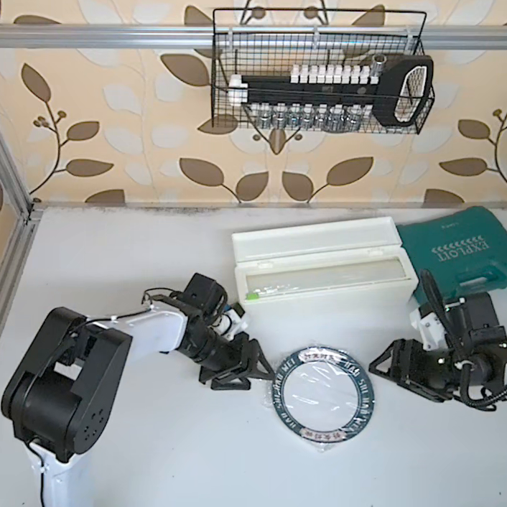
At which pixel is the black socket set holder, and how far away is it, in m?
(397, 90), 0.855 m
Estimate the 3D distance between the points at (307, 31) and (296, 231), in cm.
37.0
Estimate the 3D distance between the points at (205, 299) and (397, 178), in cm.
62.2
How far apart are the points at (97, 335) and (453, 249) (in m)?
0.78
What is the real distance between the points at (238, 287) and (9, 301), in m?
0.48
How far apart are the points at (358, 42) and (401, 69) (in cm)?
13.8
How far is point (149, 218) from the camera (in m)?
1.22
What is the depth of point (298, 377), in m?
0.95
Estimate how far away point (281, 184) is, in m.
1.23
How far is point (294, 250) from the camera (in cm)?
104.8
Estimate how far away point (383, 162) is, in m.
1.18
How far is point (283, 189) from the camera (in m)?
1.24
